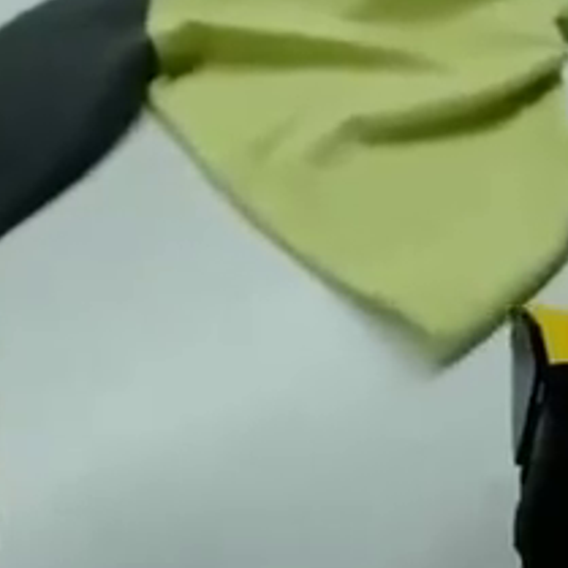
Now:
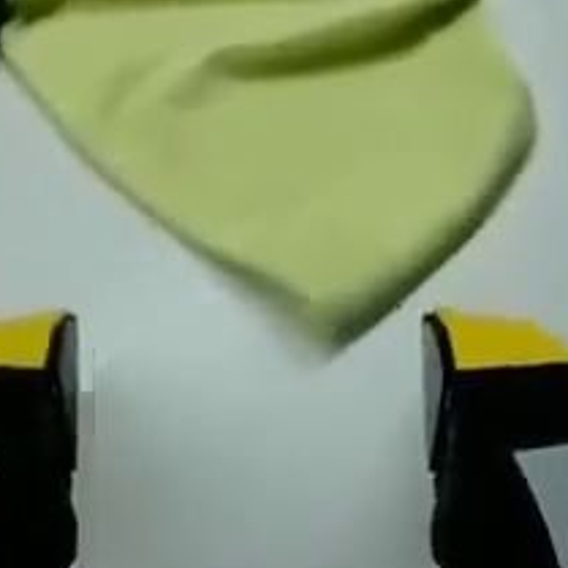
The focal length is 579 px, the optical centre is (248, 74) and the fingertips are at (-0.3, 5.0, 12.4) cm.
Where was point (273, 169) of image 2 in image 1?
[396, 224]
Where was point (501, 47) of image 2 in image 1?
out of view
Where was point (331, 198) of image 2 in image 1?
[441, 250]
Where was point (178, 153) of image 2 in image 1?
[317, 205]
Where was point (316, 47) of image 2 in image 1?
[430, 118]
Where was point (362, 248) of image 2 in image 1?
[464, 292]
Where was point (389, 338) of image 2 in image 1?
[480, 359]
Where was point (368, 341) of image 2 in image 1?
[463, 364]
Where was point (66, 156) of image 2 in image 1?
[217, 201]
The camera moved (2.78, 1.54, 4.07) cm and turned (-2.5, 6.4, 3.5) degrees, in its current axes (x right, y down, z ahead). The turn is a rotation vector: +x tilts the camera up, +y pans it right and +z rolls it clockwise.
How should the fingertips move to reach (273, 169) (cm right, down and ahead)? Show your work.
Same point in image 1: (396, 224)
Lens distortion: too large to triangulate
Estimated depth ≈ 18.1 cm
Right of the camera = (x - centre x) · depth / focal length = (273 - 248) · 18.1 / 579 = 0.8 cm
Down from the camera = (y - centre y) · depth / focal length = (169 - 74) · 18.1 / 579 = 3.0 cm
From the fingertips = (right, down, depth) - fingertips = (0.8, 3.0, 18.1) - (-0.3, 5.0, 12.4) = (1.1, -2.0, 5.7) cm
Between the fingers? no
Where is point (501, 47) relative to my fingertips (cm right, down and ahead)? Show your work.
Same point in image 1: out of view, so can't triangulate
Estimated depth ≈ 24.7 cm
Right of the camera ≈ 11.6 cm
Down from the camera ≈ -1.2 cm
From the fingertips = (right, down, depth) - fingertips = (11.6, -1.2, 24.7) - (-0.3, 5.0, 12.4) = (11.9, -6.2, 12.3) cm
Between the fingers? no
